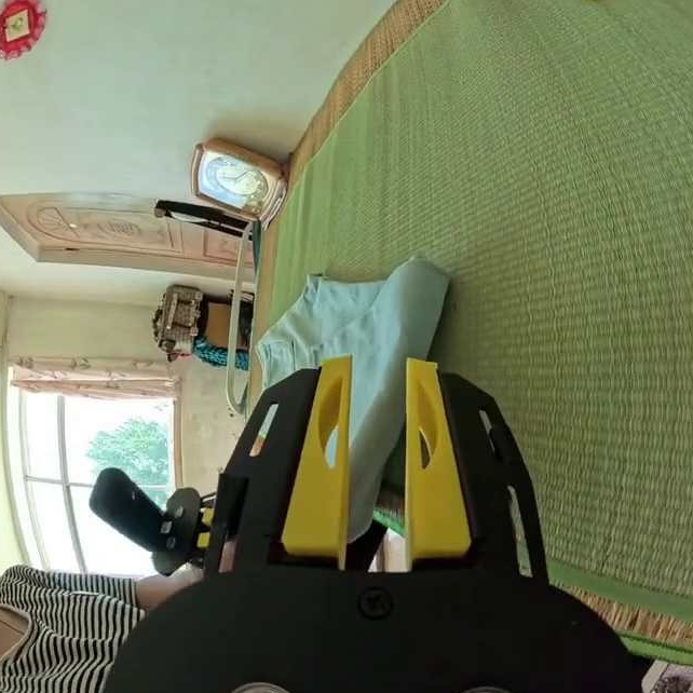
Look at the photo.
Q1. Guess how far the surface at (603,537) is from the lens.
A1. About 11 cm.

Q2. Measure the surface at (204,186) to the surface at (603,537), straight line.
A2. Close to 142 cm.

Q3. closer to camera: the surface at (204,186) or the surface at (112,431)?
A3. The surface at (204,186), I think.

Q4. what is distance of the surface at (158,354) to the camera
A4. The surface at (158,354) sits about 283 cm away.

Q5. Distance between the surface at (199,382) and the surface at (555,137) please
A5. Approximately 331 cm.

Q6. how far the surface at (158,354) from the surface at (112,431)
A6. Around 98 cm.

